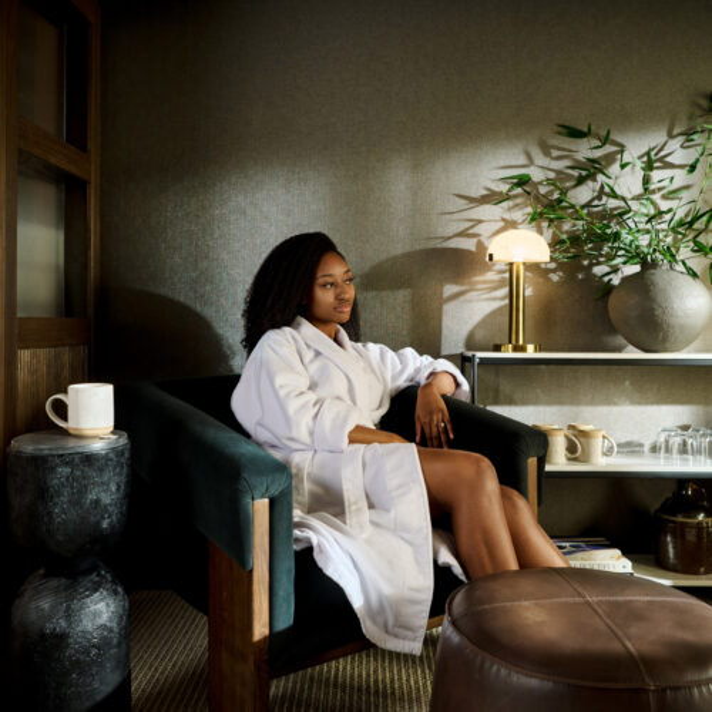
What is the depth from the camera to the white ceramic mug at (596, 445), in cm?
241.0
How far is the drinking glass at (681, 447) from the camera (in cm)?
251.4
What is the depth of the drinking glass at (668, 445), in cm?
257.2
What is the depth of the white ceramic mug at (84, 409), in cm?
150.1
